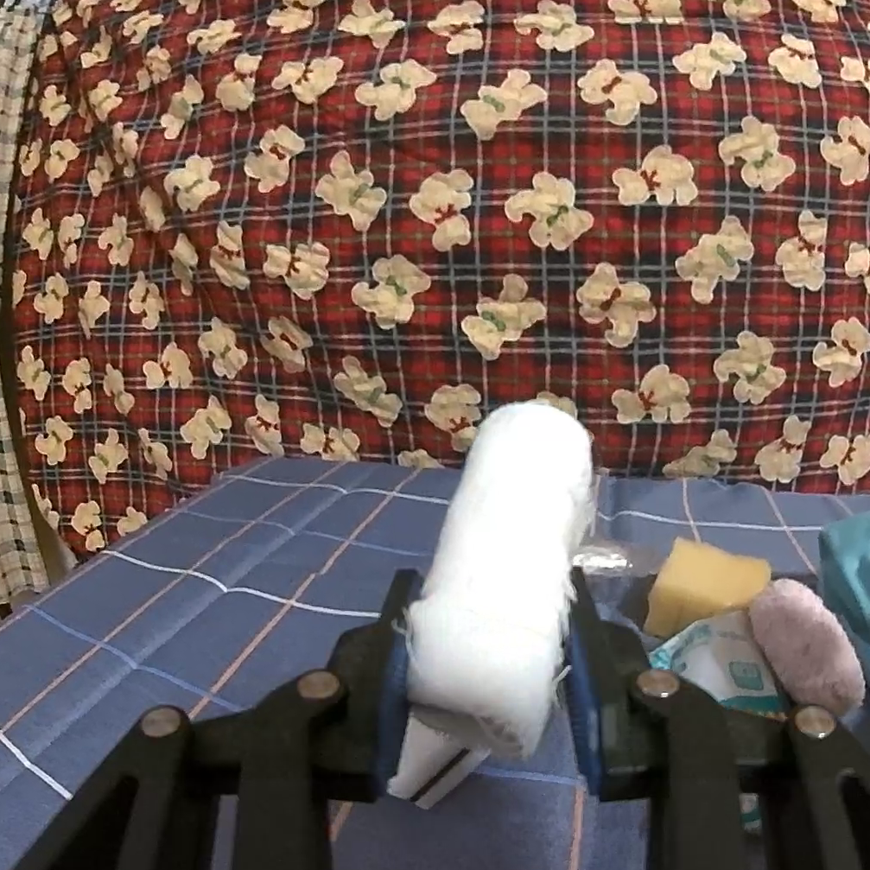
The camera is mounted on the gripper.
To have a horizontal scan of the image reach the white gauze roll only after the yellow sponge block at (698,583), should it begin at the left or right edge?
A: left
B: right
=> B
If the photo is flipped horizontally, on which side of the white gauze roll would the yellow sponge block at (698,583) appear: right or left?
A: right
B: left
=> B
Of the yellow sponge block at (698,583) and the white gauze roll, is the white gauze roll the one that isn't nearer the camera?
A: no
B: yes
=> A
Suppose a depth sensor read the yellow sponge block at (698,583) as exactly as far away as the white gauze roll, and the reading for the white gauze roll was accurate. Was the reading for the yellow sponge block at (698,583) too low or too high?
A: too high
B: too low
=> B
